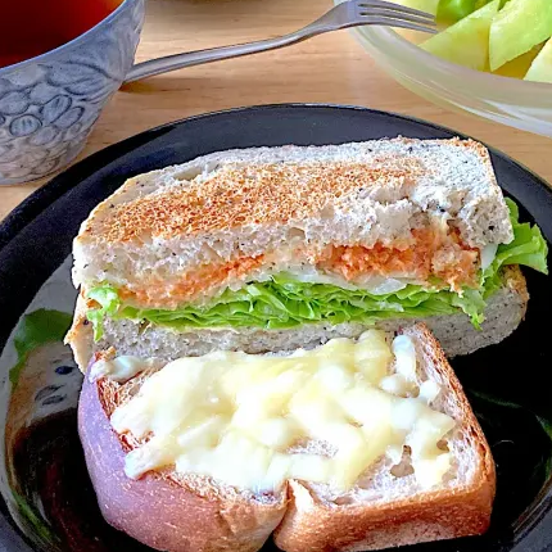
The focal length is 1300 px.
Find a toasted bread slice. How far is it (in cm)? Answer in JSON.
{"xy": [304, 335], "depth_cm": 36.8}
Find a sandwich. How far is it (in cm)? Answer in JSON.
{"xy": [303, 250], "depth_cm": 36.0}
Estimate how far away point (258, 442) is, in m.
0.33
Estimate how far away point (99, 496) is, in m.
0.33
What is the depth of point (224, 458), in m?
0.33
